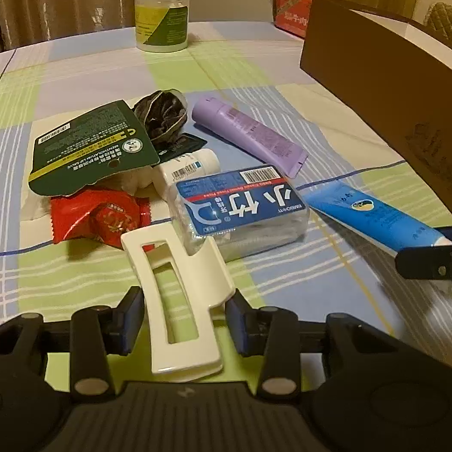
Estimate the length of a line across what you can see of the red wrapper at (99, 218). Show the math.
True span ≈ 3.4 cm
Endpoints: (98, 240), (102, 188)
Span in the image = √((102 − 98)² + (240 − 188)²) = 52 px
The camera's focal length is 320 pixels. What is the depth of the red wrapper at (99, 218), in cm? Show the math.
Distance from the camera = focal length × true span / span in the image = 320 × 3.4 / 52 = 20.9 cm
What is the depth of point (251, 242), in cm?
19.7
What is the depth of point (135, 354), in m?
0.157
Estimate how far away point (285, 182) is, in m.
0.213
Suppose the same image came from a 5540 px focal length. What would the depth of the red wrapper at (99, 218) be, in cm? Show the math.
Distance from the camera = focal length × true span / span in the image = 5540 × 3.4 / 52 = 362.2 cm
